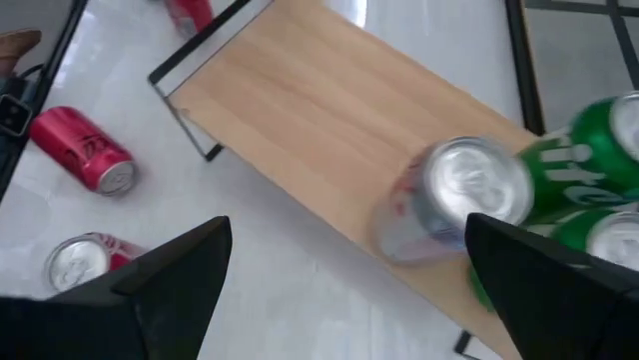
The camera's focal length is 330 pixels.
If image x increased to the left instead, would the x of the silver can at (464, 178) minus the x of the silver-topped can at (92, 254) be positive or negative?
Negative

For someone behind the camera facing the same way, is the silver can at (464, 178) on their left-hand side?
No

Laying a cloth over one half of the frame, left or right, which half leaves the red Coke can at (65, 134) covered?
Left

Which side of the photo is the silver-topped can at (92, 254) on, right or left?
Left

